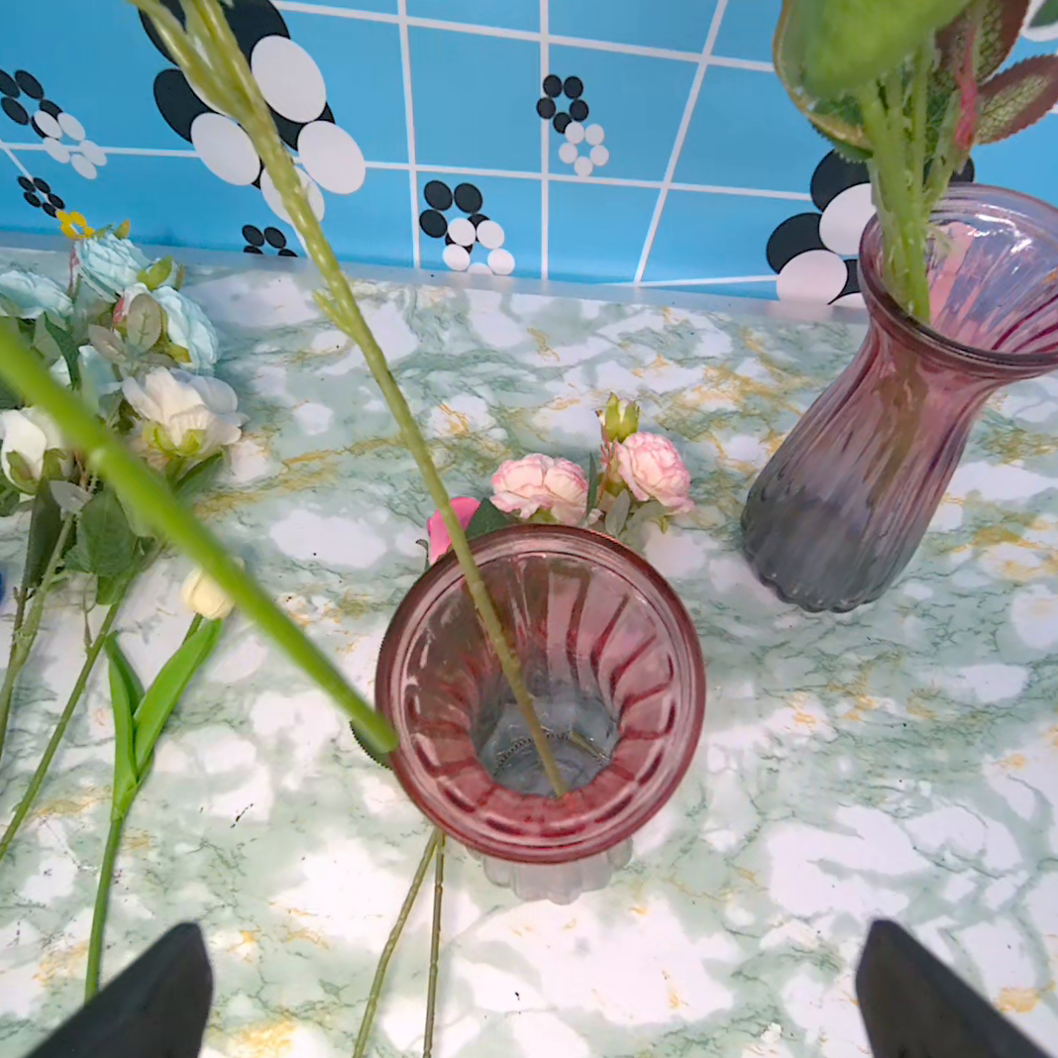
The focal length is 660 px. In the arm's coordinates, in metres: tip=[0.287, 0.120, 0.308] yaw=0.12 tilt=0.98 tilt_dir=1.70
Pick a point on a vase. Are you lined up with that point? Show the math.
Vase: pixel (845, 497)
Where the gripper would land, going straight down: (525, 978)
Offset right in the picture ~ 0.172 m
Offset up in the picture ~ 0.212 m
Picture right, in the arm's axes = (cos(yaw), sin(yaw)) = (cos(0.12), sin(0.12)) = (0.993, 0.120)
Picture up, in the arm's axes = (-sin(yaw), cos(yaw)) = (-0.120, 0.993)
Move = offset right * picture right + offset up * picture up = 0.172 * (0.993, 0.120) + 0.212 * (-0.120, 0.993) = (0.145, 0.231) m
New position = tip + move = (0.287, 0.120) + (0.145, 0.231) = (0.432, 0.351) m
Length of the move = sqrt(0.145**2 + 0.231**2) = 0.273 m
Lined up (within 0.02 m)? 0.273 >= 0.02, so no
